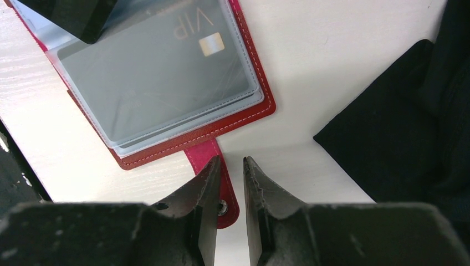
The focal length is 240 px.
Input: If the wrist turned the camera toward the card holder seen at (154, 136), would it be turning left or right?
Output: left
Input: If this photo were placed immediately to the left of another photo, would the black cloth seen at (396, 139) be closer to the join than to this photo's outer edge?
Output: yes
